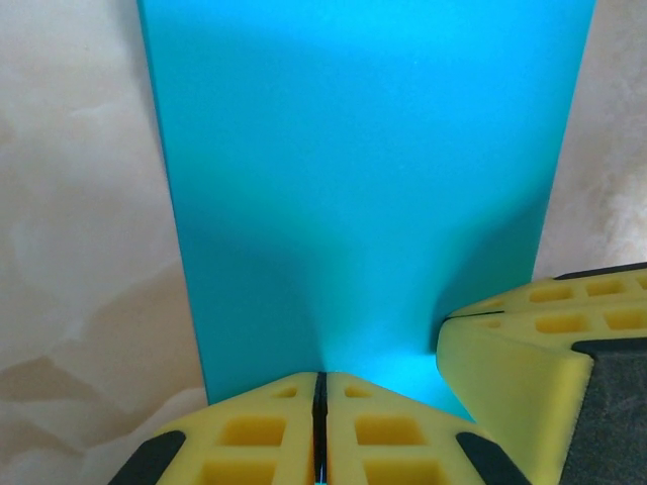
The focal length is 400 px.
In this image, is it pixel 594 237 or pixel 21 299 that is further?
pixel 594 237

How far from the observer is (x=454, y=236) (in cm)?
10.7

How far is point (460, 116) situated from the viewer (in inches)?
3.91

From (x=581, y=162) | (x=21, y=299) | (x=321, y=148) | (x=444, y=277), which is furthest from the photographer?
(x=581, y=162)

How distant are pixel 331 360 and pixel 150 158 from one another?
5.9cm

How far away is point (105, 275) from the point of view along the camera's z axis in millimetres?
67

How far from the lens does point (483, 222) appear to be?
0.11m

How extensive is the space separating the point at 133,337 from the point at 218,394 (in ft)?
0.07

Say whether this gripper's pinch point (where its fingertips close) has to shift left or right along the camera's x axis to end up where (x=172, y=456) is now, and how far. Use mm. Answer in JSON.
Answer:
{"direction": "left", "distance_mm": 22}

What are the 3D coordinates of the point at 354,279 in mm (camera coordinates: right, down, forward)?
(9, 8, 93)

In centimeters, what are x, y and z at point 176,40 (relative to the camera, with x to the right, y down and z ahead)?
(-2.3, -3.4, 6.4)

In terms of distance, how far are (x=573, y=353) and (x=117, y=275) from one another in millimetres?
83

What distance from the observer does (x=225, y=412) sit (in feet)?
0.23

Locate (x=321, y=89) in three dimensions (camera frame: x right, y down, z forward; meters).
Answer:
(0.001, -0.031, 0.079)

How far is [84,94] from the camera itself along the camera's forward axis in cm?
6.0

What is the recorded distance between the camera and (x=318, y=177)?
0.08 metres

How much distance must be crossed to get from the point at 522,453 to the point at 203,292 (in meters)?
0.07

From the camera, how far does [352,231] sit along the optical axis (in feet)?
0.29

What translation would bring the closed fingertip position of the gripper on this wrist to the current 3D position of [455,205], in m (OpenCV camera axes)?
(0.036, -0.045, 0.011)

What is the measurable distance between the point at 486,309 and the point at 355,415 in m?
0.06

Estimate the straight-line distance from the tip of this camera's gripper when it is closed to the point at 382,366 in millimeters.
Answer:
19

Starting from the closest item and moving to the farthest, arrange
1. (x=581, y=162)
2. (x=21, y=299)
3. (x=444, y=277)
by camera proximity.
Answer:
(x=21, y=299) < (x=444, y=277) < (x=581, y=162)

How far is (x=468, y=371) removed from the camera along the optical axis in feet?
0.32

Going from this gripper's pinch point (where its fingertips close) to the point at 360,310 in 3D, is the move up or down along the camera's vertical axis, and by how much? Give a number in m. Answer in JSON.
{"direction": "up", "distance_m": 0.019}

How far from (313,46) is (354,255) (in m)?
0.04

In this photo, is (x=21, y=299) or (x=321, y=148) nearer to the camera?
(x=21, y=299)
